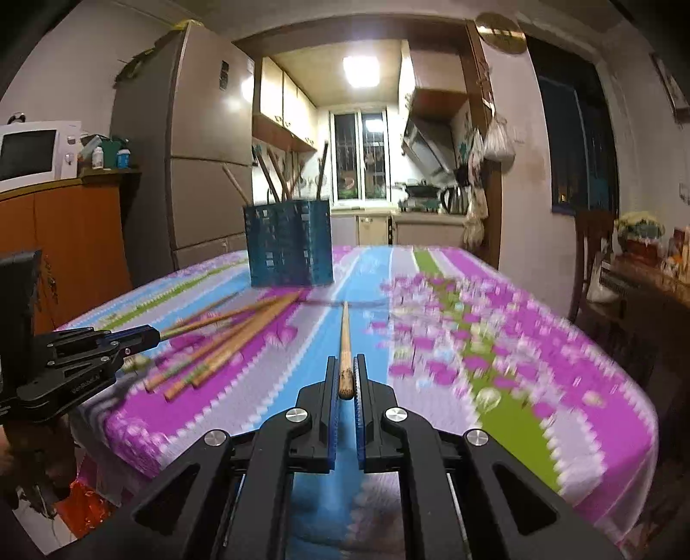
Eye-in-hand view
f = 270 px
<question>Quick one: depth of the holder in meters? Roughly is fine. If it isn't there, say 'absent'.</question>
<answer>0.40m</answer>
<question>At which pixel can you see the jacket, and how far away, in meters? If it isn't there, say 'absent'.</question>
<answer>absent</answer>
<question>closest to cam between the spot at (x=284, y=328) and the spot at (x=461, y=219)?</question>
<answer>The spot at (x=284, y=328)</answer>
